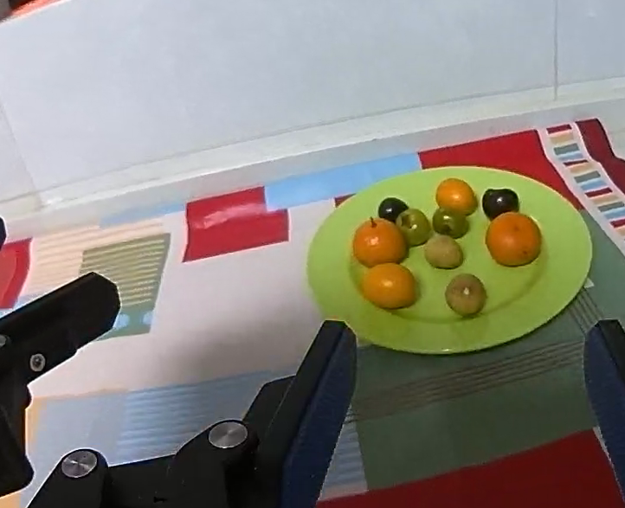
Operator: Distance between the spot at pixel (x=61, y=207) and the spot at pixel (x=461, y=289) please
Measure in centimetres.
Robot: 44.4 centimetres
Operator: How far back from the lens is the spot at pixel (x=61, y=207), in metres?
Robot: 0.553 metres
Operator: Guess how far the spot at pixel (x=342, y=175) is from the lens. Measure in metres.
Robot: 0.520 metres
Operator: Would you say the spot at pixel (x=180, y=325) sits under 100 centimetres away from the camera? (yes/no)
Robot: yes
